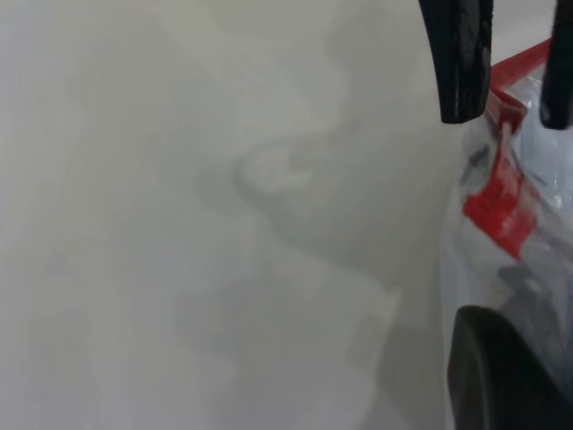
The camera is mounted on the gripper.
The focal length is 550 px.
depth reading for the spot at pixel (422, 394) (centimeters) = 26.3
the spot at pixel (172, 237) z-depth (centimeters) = 32.5
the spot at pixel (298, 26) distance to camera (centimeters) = 40.2
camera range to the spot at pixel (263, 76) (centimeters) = 38.1
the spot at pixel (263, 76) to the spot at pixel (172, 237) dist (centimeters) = 13.4
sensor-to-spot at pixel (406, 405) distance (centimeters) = 26.1
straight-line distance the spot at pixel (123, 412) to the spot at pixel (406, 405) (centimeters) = 14.0
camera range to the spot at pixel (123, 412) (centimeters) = 27.7
